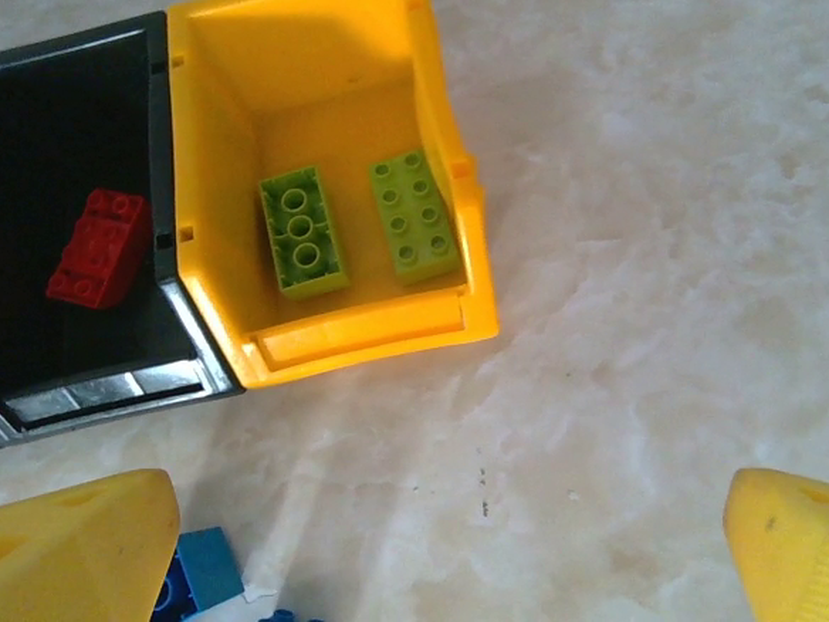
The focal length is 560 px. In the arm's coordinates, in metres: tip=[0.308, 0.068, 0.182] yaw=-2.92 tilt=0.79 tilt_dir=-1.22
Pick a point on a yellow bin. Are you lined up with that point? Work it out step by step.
Yellow bin: pixel (314, 68)
Going straight down, the gripper lands at: (500, 484)
Error right in the picture ~ -0.093 m
Error up in the picture ~ 0.217 m
Picture right, in the arm's axes = (cos(yaw), sin(yaw)) = (cos(-2.92), sin(-2.92)) = (-0.976, -0.220)
Picture up, in the arm's axes = (-sin(yaw), cos(yaw)) = (0.220, -0.976)
Move = error right * picture right + error up * picture up = -0.093 * (-0.976, -0.220) + 0.217 * (0.220, -0.976) = (0.139, -0.191) m
Goal = tip + move = (0.308, 0.068) + (0.139, -0.191) = (0.447, -0.123) m
Distance to move = sqrt(0.139**2 + (-0.191)**2) = 0.236 m
Lined up (within 0.02 m)? 0.236 >= 0.02, so no
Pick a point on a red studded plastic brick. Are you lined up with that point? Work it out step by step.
Red studded plastic brick: pixel (94, 277)
Going straight down, the gripper lands at: (500, 484)
Error right in the picture ~ -0.207 m
Error up in the picture ~ 0.103 m
Picture right, in the arm's axes = (cos(yaw), sin(yaw)) = (cos(-2.92), sin(-2.92)) = (-0.976, -0.220)
Picture up, in the arm's axes = (-sin(yaw), cos(yaw)) = (0.220, -0.976)
Move = error right * picture right + error up * picture up = -0.207 * (-0.976, -0.220) + 0.103 * (0.220, -0.976) = (0.225, -0.055) m
Goal = tip + move = (0.308, 0.068) + (0.225, -0.055) = (0.533, 0.013) m
Distance to move = sqrt(0.225**2 + (-0.055)**2) = 0.232 m
Lined up (within 0.02 m)? 0.232 >= 0.02, so no
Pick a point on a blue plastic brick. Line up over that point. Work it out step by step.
Blue plastic brick: pixel (203, 575)
Going straight down, the gripper lands at: (500, 484)
Error right in the picture ~ -0.122 m
Error up in the picture ~ -0.035 m
Picture right, in the arm's axes = (cos(yaw), sin(yaw)) = (cos(-2.92), sin(-2.92)) = (-0.976, -0.220)
Picture up, in the arm's axes = (-sin(yaw), cos(yaw)) = (0.220, -0.976)
Move = error right * picture right + error up * picture up = -0.122 * (-0.976, -0.220) + (-0.035) * (0.220, -0.976) = (0.111, 0.061) m
Goal = tip + move = (0.308, 0.068) + (0.111, 0.061) = (0.419, 0.129) m
Distance to move = sqrt(0.111**2 + 0.061**2) = 0.127 m
Lined up already (within 0.02 m)? 0.127 >= 0.02, so no
